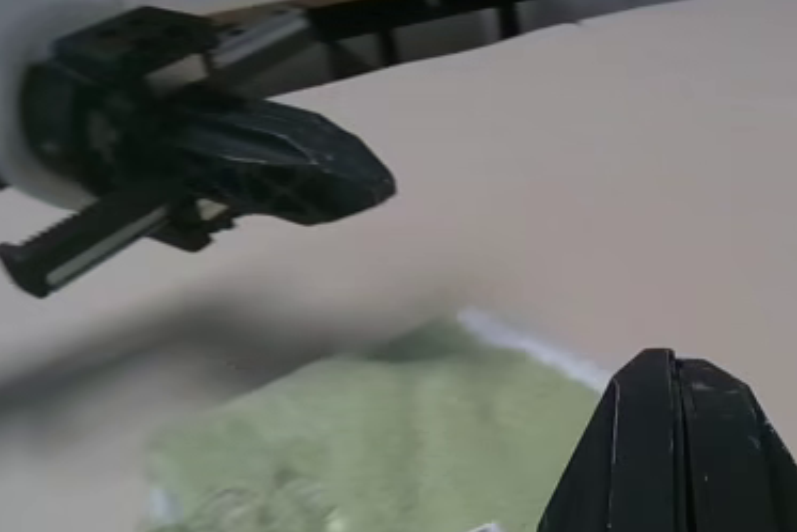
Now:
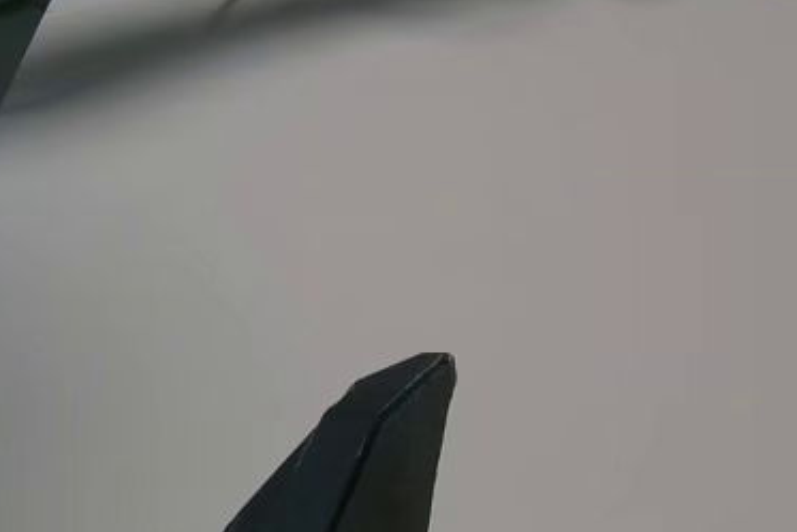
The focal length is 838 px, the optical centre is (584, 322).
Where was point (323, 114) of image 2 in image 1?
[0, 491]
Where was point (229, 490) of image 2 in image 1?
out of view
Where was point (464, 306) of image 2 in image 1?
out of view
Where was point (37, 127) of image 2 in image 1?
out of view
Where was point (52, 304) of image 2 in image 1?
out of view
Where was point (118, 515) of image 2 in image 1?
out of view
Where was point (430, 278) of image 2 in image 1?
out of view
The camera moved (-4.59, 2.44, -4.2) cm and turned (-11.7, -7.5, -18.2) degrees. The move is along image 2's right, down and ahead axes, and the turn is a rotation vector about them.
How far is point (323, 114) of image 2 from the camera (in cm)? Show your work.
In image 1: (0, 491)
Lens distortion: too large to triangulate
Depth ≈ 32.2 cm
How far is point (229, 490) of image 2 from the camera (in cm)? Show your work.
In image 1: out of view, so can't triangulate
Depth ≈ 20.5 cm
